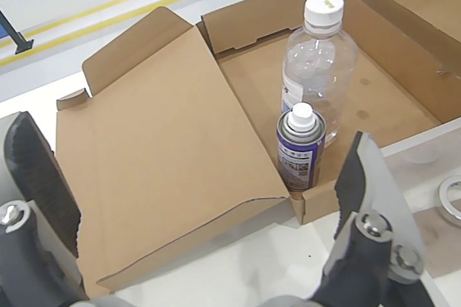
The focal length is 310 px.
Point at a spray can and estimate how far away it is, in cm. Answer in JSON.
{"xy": [299, 147], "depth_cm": 28.2}
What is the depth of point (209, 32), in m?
0.484
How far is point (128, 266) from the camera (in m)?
0.264
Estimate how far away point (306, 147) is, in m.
0.280
